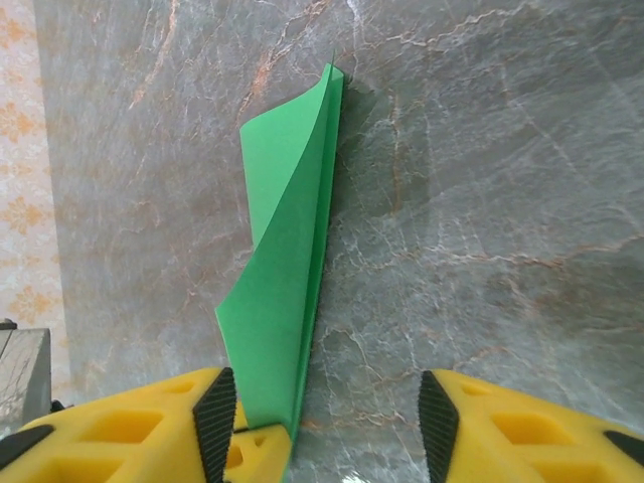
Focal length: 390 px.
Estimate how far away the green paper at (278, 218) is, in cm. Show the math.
Actual size ≈ 14.5 cm
Edges: (251, 427), (295, 99)
Size in pixels = √((295 - 251)² + (427 - 99)²) = 331 px
Distance = focal length · actual size / size in pixels = 390 · 14.5 / 331 = 17.1 cm
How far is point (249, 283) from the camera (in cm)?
16.2
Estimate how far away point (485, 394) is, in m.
0.075
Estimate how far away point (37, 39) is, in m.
0.559
